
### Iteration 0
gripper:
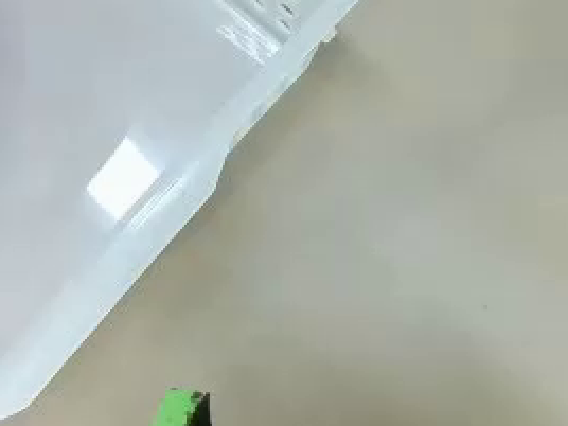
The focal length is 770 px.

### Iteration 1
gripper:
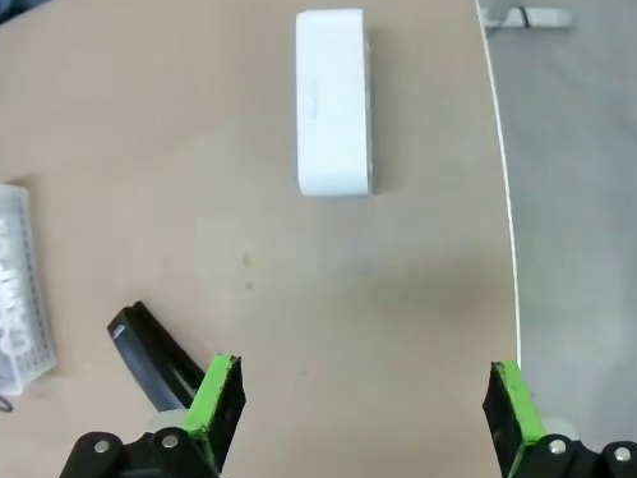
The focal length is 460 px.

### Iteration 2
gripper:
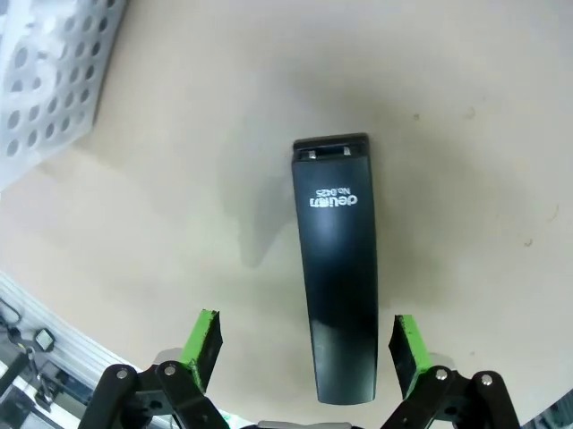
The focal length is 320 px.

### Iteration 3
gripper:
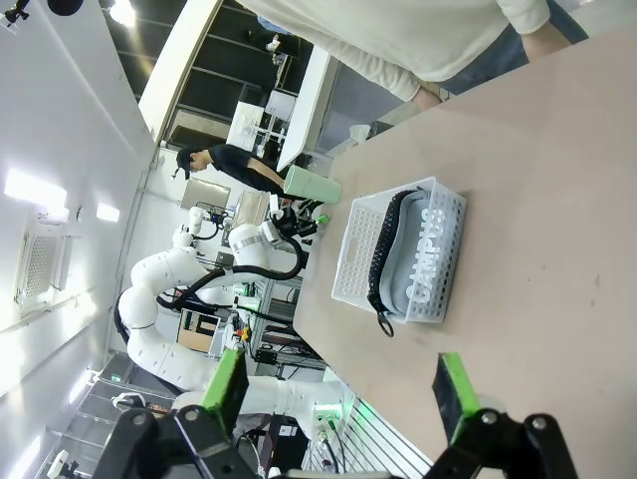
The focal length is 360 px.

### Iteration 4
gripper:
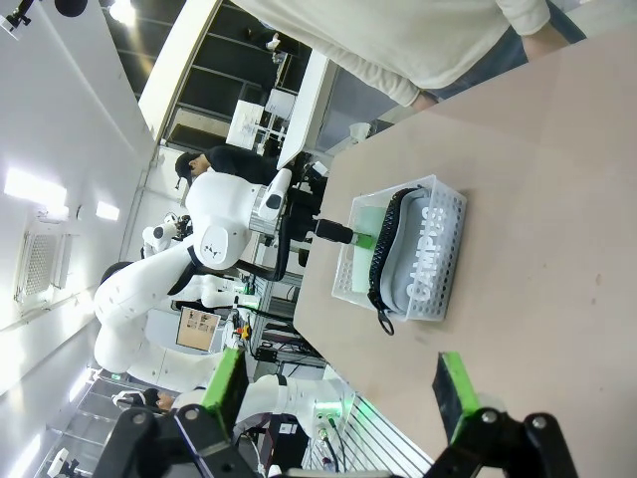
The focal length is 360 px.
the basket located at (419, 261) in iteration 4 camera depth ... 50.9cm
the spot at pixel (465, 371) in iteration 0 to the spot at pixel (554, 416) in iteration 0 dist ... 3.7cm
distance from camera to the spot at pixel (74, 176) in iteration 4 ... 261.7cm
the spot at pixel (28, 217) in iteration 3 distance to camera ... 198.7cm
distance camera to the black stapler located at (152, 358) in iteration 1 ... 36.9cm
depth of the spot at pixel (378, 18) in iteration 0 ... 26.9cm
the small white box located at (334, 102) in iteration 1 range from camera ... 29.9cm
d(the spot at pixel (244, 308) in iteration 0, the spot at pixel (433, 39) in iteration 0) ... 11.7cm
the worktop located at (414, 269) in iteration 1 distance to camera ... 36.8cm
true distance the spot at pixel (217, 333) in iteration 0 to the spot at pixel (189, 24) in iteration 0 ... 10.9cm
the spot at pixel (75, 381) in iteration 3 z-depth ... 337.8cm
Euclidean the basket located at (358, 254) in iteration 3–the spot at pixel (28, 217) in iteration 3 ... 251.8cm
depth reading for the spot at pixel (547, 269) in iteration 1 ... 116.9cm
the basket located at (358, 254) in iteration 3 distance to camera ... 75.2cm
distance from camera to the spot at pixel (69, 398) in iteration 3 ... 318.2cm
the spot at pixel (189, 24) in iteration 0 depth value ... 26.7cm
